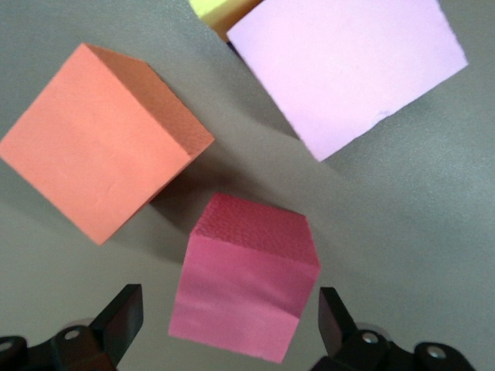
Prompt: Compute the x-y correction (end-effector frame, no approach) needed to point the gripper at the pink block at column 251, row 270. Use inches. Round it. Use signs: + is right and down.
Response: (0, -1)

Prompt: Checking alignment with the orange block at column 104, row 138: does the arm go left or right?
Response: left

